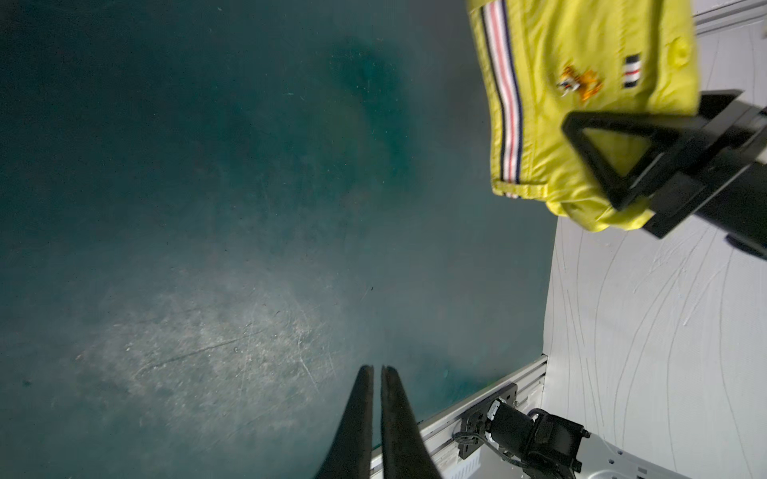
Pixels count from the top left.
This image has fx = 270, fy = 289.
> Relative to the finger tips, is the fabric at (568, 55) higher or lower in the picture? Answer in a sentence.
In the picture, the fabric at (568, 55) appears higher than the finger tips.
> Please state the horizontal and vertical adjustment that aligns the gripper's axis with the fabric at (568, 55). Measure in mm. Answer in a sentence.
Correction is 148mm right and 110mm up.
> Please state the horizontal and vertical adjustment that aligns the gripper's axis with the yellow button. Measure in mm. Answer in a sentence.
Correction is 197mm right and 109mm up.
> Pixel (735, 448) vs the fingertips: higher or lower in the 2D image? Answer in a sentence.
In the 2D image, pixel (735, 448) appears lower than the fingertips.
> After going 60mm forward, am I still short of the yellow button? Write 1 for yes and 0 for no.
1
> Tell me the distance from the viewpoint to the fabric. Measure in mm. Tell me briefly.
Estimated at 210mm.
